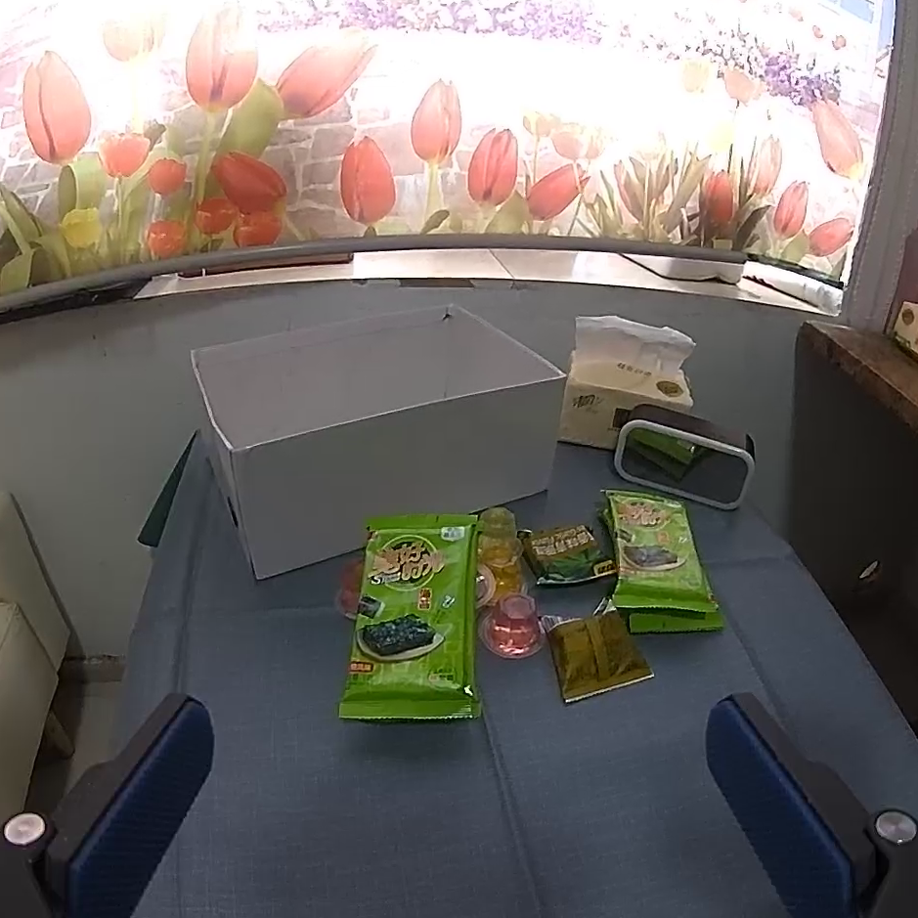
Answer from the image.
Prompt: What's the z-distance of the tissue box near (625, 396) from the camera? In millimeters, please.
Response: 594

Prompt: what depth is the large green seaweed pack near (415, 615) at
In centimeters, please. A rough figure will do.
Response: 38

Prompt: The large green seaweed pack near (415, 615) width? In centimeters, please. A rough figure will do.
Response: 8

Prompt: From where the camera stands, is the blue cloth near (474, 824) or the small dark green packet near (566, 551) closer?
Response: blue cloth

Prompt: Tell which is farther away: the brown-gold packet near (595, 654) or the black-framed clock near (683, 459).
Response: black-framed clock

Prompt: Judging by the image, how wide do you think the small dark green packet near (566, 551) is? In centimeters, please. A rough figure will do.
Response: 7

